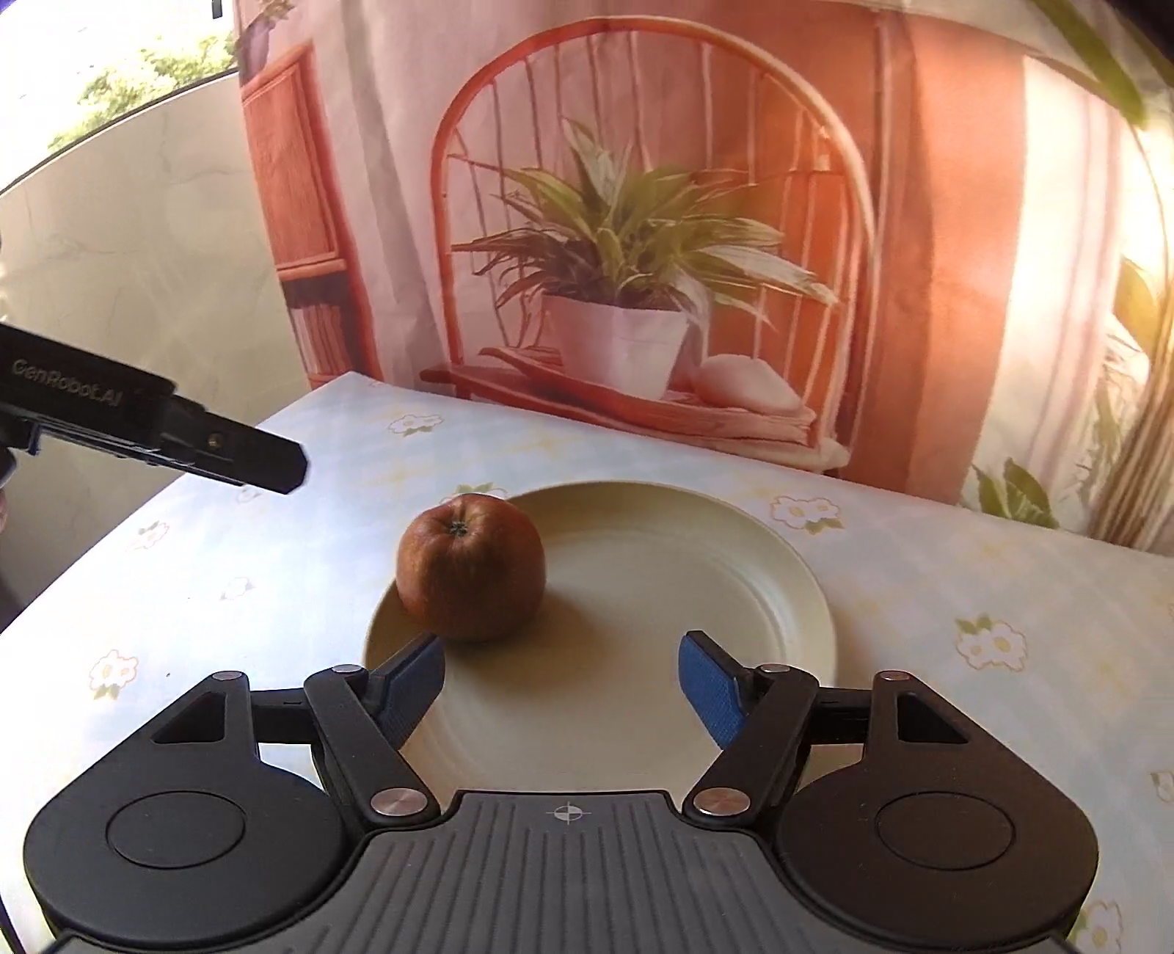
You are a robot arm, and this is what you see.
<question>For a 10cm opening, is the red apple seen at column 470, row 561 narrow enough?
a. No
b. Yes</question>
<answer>b.</answer>
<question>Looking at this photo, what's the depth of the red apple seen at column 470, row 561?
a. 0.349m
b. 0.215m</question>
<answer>b.</answer>
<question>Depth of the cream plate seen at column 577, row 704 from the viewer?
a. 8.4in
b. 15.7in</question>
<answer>a.</answer>
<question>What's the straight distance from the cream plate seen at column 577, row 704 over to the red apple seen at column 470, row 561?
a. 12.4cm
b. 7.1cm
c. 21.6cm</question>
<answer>b.</answer>
